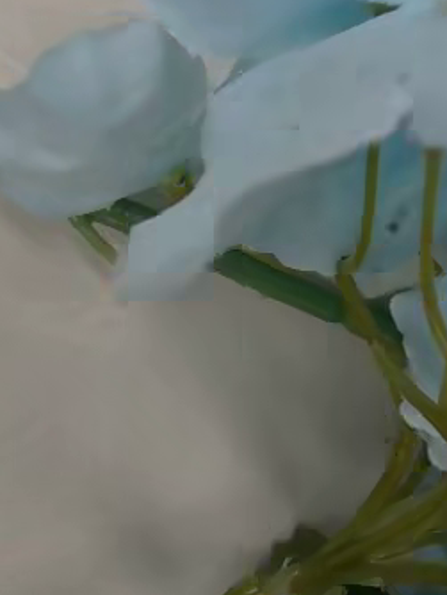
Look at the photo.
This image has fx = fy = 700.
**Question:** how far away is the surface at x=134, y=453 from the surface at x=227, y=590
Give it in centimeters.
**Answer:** 3.6

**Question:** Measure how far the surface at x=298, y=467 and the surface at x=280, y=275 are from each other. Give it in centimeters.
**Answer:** 4.0

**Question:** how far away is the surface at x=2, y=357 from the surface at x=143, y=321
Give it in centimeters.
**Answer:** 2.9

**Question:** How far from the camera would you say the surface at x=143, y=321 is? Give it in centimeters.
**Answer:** 13.4

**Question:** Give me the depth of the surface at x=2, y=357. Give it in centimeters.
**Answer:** 13.5

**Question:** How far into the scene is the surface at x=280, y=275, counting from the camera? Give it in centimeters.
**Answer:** 12.6

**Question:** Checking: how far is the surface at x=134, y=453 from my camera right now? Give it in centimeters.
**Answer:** 13.8

